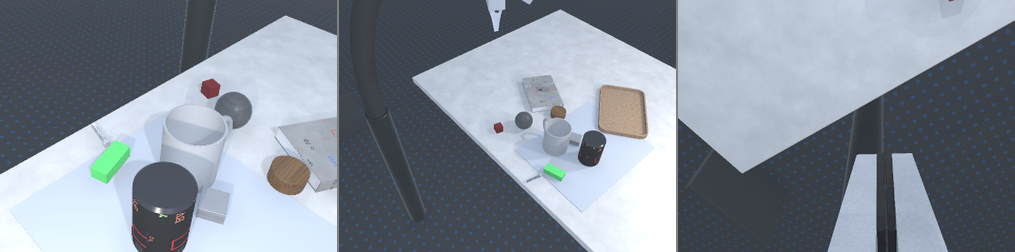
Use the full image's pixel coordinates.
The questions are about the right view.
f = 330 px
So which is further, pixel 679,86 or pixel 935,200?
pixel 935,200
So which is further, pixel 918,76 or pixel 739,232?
pixel 739,232
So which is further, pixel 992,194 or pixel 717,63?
pixel 992,194
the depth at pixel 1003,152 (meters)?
approximately 1.54 metres
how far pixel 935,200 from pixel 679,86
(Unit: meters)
approximately 1.50 metres
